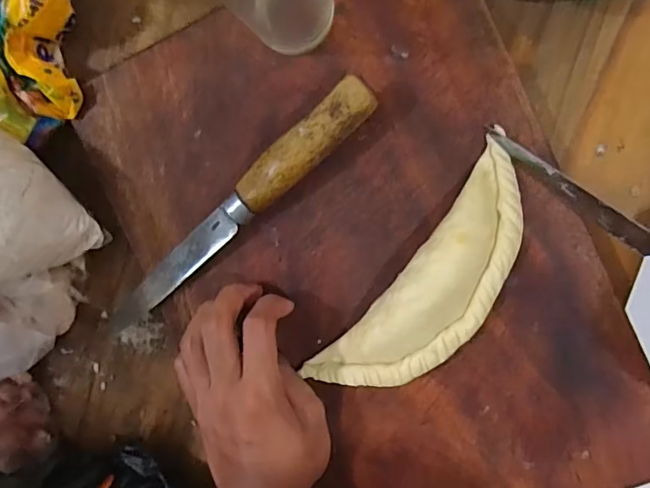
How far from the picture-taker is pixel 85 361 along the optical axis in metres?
0.38

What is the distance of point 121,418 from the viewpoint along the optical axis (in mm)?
379

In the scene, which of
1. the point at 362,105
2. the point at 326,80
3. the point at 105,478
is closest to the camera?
the point at 362,105

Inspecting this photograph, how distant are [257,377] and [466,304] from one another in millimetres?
136

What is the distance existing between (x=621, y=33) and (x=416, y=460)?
0.31m

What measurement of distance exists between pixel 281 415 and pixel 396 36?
0.25 m

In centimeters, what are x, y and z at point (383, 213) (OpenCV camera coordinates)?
(3.9, -2.0, 32.6)

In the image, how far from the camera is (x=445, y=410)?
32.9 cm

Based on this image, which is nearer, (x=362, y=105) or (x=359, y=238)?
(x=362, y=105)

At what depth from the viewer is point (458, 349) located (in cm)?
31.8

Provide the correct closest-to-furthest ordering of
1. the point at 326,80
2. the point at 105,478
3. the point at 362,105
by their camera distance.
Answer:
the point at 362,105, the point at 326,80, the point at 105,478

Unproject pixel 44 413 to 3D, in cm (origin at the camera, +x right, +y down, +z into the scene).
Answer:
(-21.5, 13.0, 38.1)

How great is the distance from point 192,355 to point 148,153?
0.14m

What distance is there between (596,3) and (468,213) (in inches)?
6.34

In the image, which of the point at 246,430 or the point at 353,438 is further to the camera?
the point at 353,438

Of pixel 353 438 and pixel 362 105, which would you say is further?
pixel 353 438

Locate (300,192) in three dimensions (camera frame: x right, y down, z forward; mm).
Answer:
(-17, -35, 333)

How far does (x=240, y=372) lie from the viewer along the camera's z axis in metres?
0.30

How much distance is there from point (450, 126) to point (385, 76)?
0.174 ft

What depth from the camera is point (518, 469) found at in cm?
32.5

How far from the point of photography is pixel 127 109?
342 millimetres

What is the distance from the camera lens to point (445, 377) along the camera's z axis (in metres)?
0.33

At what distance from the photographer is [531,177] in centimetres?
31.0
